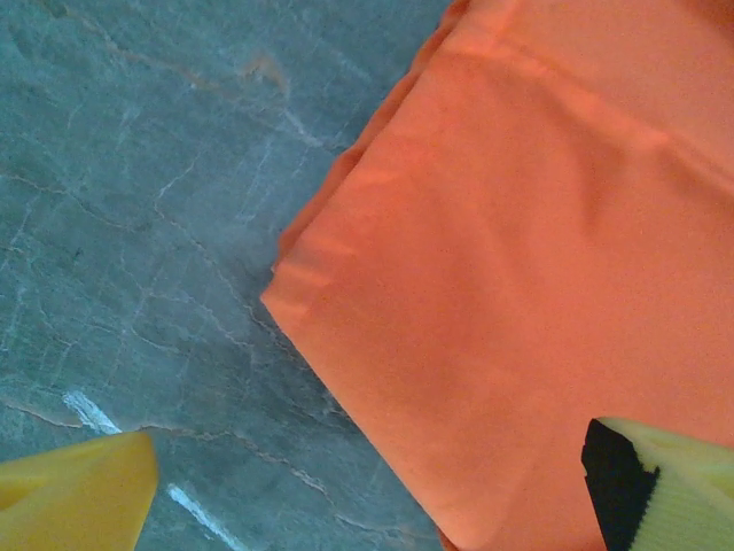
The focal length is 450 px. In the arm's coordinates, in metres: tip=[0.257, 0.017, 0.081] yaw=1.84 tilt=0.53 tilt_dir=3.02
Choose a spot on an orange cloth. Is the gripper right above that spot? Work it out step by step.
Orange cloth: pixel (506, 272)
Spot straight below the gripper: (333, 390)
Offset right in the picture ≈ 0.062 m
Offset up in the picture ≈ 0.038 m
Picture right, in the arm's axes = (cos(yaw), sin(yaw)) = (cos(1.84), sin(1.84)) = (-0.266, 0.964)
Picture up, in the arm's axes = (-sin(yaw), cos(yaw)) = (-0.964, -0.266)
Move = offset right * picture right + offset up * picture up = 0.062 * (-0.266, 0.964) + 0.038 * (-0.964, -0.266) = (-0.053, 0.050) m
Goal = tip + move = (0.257, 0.017) + (-0.053, 0.050) = (0.204, 0.067) m
Distance to move = sqrt((-0.053)^2 + 0.050^2) = 0.073 m
Lined up (within 0.02 m)? 0.073 >= 0.02, so no
